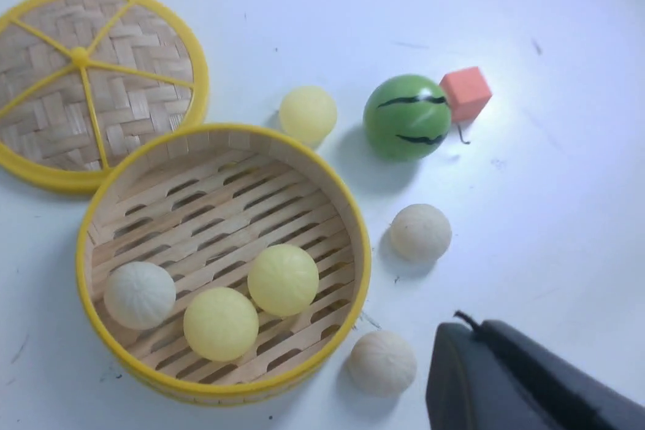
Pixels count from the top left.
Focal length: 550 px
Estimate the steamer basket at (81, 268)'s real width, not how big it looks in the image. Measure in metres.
0.218 metres
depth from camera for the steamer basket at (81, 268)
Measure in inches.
15.7 inches
